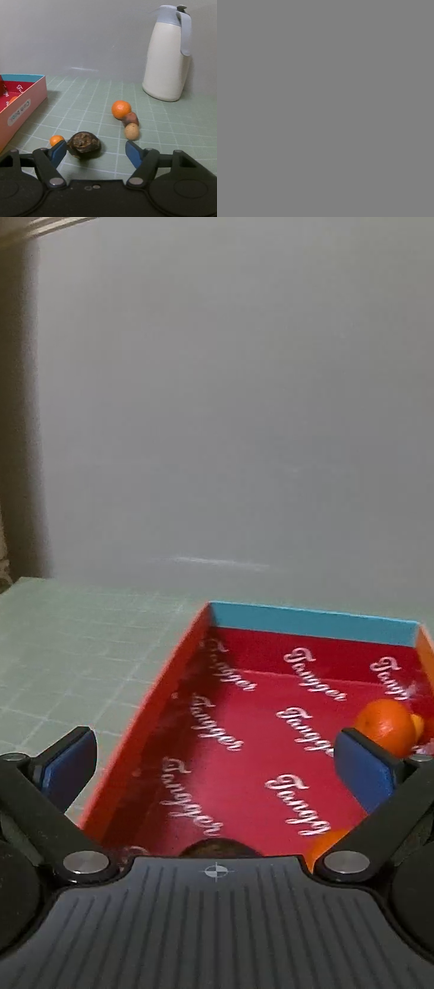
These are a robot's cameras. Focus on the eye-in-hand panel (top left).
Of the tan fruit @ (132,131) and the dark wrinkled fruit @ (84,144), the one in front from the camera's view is the dark wrinkled fruit.
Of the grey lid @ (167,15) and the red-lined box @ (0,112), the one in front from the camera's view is the red-lined box.
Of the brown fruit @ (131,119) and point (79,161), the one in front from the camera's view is point (79,161).
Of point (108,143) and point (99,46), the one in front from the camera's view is point (108,143).
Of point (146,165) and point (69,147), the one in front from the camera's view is point (146,165).
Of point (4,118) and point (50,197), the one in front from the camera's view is point (50,197).
